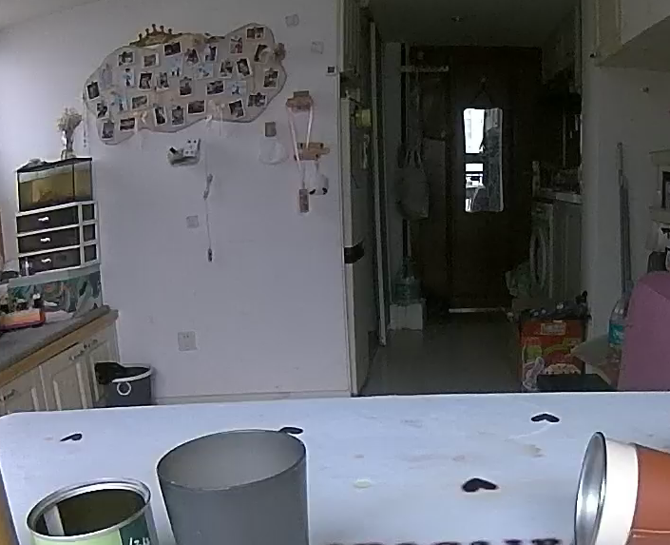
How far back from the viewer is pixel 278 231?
2.944 meters

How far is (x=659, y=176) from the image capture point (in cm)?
230.8

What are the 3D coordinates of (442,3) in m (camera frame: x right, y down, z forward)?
(0.475, -1.417, 3.479)

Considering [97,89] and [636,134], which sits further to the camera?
[97,89]

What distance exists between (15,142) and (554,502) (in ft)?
10.395

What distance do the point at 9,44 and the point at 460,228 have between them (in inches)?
116.39

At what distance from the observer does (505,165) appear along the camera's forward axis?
14.844 feet

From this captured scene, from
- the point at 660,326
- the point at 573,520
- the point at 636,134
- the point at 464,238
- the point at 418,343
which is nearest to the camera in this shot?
the point at 573,520

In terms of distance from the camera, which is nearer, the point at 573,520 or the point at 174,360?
the point at 573,520

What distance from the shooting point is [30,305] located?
9.018ft

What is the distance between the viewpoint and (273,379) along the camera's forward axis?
302.8 cm

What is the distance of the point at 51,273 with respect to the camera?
9.418ft

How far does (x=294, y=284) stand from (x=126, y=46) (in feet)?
4.333

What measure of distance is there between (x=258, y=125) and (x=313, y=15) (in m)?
0.504

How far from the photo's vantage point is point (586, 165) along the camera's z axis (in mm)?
2823

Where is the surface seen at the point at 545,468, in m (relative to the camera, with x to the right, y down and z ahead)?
(0.167, 0.154, 0.532)

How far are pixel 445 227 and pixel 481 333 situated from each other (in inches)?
32.54

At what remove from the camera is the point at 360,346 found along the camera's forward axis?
3.232 metres

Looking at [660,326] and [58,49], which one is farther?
[58,49]

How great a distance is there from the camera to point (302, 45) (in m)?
2.848

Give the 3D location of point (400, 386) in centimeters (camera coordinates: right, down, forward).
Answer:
(29.6, 51.5, 316.9)

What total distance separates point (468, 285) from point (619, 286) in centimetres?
194.6

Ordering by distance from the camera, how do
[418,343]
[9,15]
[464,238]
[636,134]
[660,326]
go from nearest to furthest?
[660,326], [636,134], [9,15], [418,343], [464,238]
